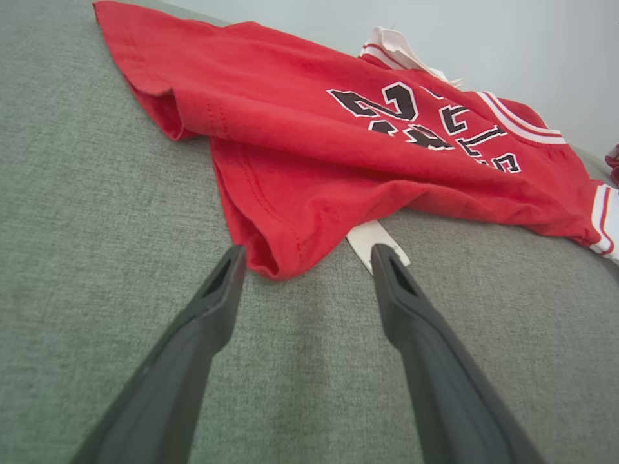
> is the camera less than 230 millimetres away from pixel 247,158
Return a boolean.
True
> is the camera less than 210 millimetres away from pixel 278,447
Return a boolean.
True
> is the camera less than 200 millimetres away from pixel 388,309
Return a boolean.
True
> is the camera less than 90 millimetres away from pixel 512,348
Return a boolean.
False
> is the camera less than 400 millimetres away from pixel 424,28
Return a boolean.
False
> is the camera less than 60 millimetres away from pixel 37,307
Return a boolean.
False
